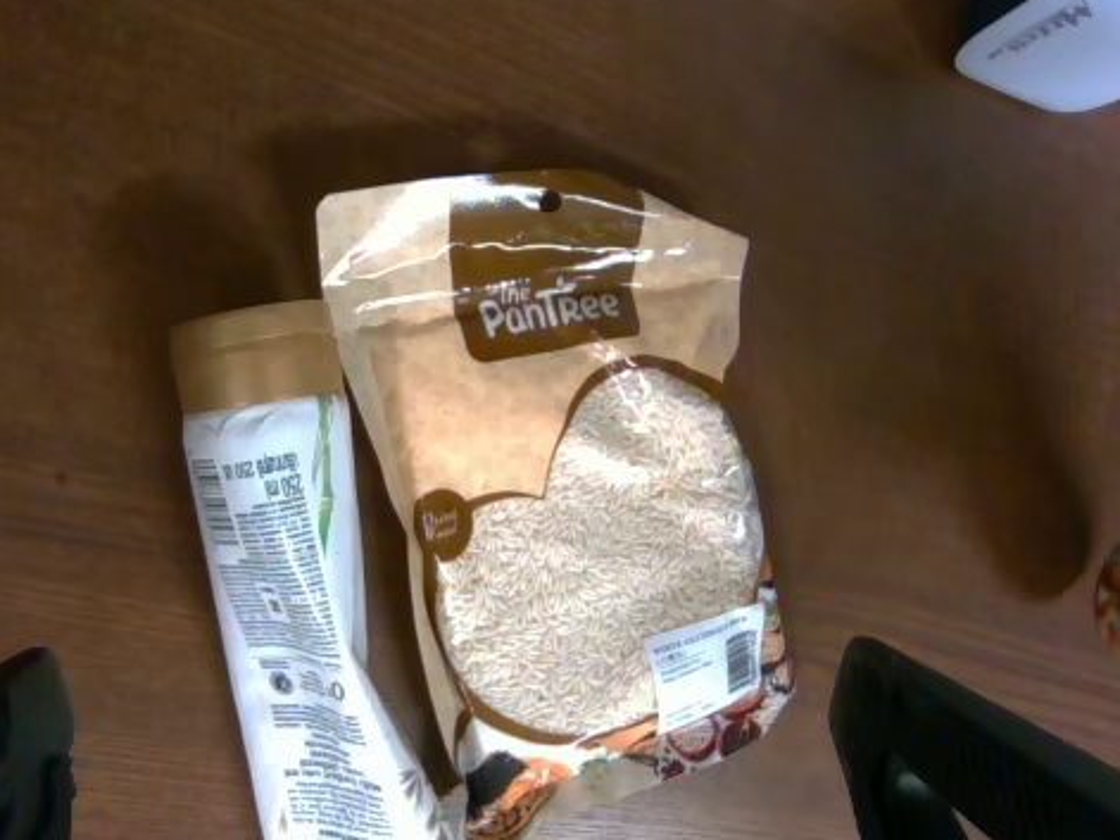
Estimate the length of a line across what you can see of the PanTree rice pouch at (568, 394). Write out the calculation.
Actual size ≈ 22.3 cm
Edge pixels: (510, 173), (669, 776)
Size in pixels = √((669 − 510)² + (776 − 173)²) = 624 px
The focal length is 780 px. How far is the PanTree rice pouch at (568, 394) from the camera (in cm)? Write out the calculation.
Distance = focal length × actual size / size in pixels = 780 × 22.3 / 624 = 27.9 cm
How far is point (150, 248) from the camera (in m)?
0.247
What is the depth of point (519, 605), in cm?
26.6
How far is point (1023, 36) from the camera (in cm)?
32.1
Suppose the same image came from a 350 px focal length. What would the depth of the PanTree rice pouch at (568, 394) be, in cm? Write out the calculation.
Distance = focal length × actual size / size in pixels = 350 × 22.3 / 624 = 12.5 cm
